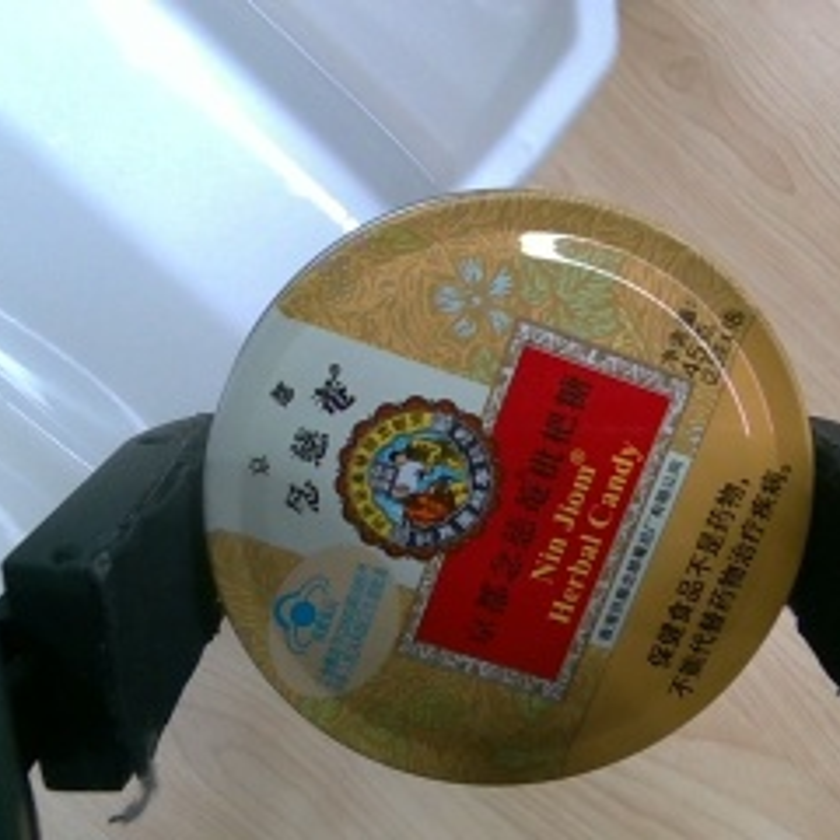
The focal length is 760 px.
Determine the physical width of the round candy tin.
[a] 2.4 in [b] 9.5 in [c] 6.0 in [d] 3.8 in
[a]
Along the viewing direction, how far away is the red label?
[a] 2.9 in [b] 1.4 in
[a]
